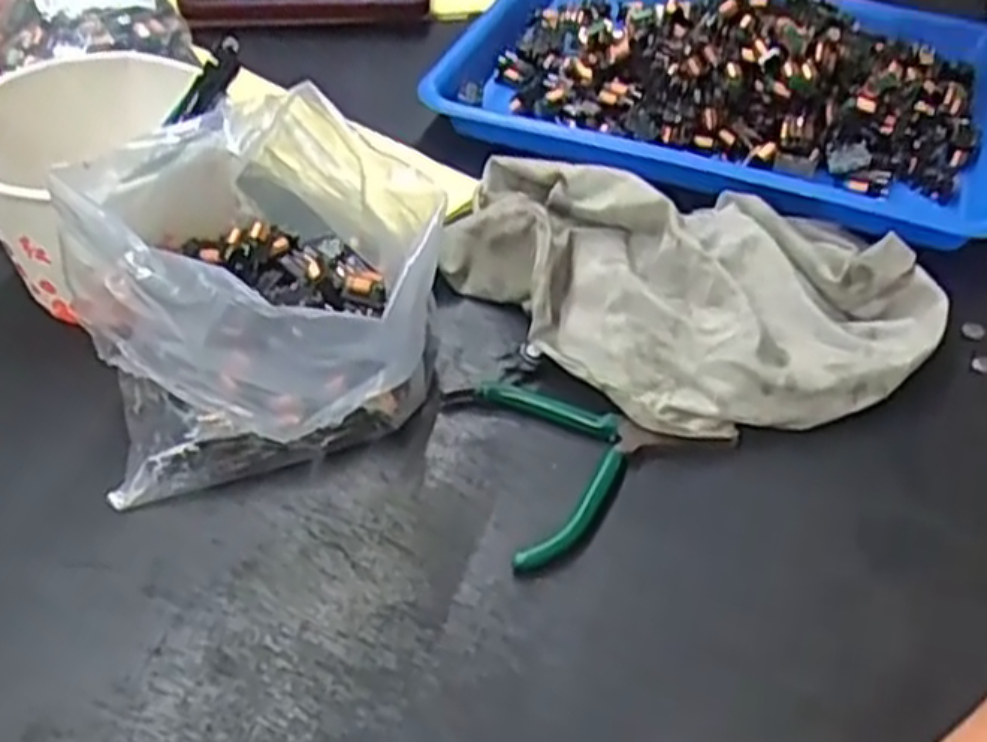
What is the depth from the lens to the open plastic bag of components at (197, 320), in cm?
42.9
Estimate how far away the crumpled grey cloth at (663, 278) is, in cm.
48.5
